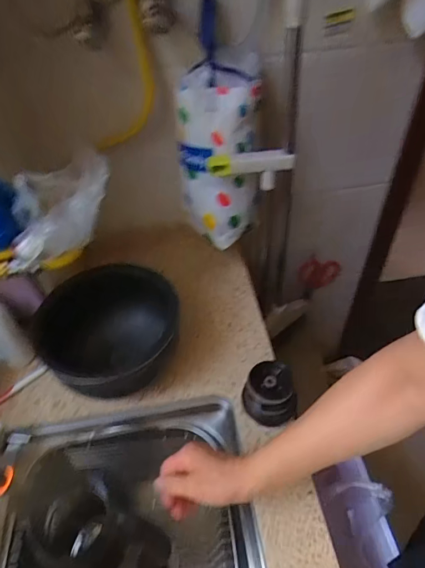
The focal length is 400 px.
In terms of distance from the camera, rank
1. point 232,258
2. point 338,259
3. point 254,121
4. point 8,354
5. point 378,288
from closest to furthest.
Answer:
point 254,121 → point 8,354 → point 232,258 → point 338,259 → point 378,288

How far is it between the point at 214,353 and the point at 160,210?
405mm

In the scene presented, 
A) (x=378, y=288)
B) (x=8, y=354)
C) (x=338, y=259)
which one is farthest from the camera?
(x=378, y=288)

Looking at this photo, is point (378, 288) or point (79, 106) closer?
point (79, 106)

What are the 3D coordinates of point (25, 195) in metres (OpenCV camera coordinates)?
(-0.246, -0.115, 0.525)

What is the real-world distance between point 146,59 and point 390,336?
114.6 cm

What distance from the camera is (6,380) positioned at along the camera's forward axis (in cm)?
71.0

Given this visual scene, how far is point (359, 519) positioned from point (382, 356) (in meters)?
0.357

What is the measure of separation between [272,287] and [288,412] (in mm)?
568

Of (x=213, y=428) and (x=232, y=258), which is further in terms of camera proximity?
(x=232, y=258)

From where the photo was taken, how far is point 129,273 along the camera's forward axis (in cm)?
66.8

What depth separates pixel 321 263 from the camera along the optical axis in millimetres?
1100

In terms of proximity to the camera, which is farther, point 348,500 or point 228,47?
point 348,500

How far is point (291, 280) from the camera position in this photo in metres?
1.125

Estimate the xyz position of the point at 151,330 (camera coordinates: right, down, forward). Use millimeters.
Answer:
(-108, 83, 706)

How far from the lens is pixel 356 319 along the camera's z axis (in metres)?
1.301

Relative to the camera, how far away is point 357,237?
1054 mm

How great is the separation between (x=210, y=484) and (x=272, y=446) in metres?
0.085

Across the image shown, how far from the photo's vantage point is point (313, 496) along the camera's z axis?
1.812 ft

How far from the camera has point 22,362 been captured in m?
0.696

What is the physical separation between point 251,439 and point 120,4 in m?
0.651

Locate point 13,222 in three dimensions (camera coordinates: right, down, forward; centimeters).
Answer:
(-26.5, -8.2, 53.1)

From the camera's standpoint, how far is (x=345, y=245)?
3.509 ft
